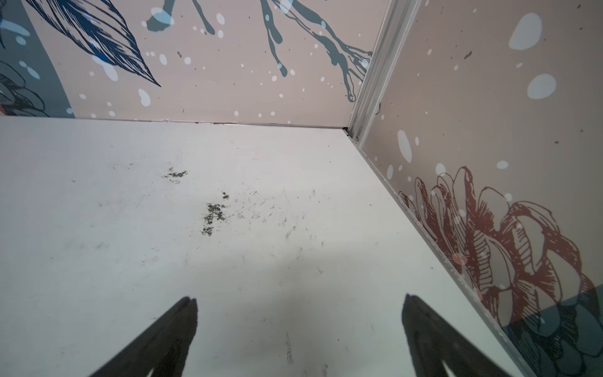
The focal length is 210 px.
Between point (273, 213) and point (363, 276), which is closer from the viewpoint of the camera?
point (363, 276)

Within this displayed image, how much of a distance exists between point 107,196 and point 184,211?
0.302ft

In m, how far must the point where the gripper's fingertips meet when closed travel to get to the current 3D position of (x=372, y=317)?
0.16

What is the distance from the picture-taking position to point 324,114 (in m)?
0.51

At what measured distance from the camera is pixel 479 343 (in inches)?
8.58

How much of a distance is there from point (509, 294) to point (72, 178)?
565 mm

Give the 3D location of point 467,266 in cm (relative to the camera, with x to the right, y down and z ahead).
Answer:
(24.8, 11.4, 31.4)

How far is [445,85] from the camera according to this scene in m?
0.33

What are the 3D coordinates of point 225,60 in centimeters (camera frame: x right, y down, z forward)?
(-13.9, -21.7, 39.3)

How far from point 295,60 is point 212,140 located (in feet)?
0.72

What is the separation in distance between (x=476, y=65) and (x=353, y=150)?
0.22 meters

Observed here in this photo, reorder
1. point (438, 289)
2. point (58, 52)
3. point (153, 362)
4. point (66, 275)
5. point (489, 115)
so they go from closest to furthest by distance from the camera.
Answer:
point (153, 362), point (66, 275), point (438, 289), point (489, 115), point (58, 52)

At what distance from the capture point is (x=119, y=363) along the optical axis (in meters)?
0.06

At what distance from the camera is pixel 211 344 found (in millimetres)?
176

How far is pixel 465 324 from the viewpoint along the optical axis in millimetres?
230

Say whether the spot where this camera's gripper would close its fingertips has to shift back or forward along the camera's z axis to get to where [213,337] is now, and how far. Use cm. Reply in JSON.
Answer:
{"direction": "forward", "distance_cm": 8.5}

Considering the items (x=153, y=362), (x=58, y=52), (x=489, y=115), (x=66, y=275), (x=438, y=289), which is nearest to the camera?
(x=153, y=362)

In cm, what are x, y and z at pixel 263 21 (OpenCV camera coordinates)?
(-6.5, -26.9, 37.0)

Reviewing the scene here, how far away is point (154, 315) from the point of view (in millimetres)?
182

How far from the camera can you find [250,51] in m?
0.39

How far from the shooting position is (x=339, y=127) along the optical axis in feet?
1.80

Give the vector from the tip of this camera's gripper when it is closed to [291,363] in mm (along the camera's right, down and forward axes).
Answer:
(-7, 90, 83)

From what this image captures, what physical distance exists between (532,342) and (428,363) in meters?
0.30

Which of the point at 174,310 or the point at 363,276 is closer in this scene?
the point at 174,310

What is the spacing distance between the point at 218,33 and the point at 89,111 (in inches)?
10.49

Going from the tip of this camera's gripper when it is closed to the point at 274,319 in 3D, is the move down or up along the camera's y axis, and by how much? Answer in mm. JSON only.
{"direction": "down", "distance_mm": 67}
